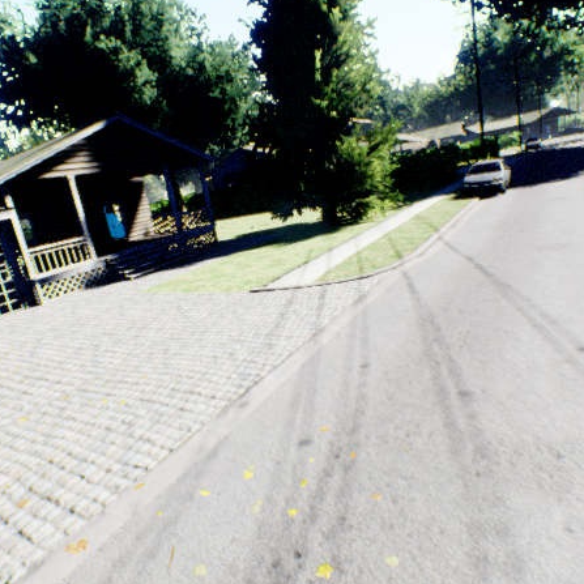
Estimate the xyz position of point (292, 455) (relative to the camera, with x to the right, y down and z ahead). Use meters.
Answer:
(-0.01, 1.68, 4.39)

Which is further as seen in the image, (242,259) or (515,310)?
(242,259)

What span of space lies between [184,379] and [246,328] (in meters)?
2.07

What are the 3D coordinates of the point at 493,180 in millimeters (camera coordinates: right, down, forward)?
(9669, -5401, 20491)

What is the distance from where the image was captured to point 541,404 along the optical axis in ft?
14.9

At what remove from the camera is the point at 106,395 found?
21.3 ft

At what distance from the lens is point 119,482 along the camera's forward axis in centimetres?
439

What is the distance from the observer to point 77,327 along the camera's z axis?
10998mm

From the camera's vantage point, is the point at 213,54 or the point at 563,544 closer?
the point at 563,544

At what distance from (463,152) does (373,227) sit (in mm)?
46166

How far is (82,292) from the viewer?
52.7ft

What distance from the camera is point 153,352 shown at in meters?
8.08

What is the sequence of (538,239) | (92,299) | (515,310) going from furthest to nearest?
1. (92,299)
2. (538,239)
3. (515,310)

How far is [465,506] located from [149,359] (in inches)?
230

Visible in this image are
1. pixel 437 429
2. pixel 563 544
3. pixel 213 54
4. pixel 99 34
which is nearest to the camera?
pixel 563 544

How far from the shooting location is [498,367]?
536 centimetres

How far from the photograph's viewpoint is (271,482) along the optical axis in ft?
13.3

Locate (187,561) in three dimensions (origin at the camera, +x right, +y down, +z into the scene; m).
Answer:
(-0.83, 2.11, 3.35)

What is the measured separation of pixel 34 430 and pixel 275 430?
3583mm

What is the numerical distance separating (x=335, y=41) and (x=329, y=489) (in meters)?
20.5

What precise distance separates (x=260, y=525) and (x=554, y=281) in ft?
23.0

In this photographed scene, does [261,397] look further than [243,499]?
Yes

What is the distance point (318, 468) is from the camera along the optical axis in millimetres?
4137
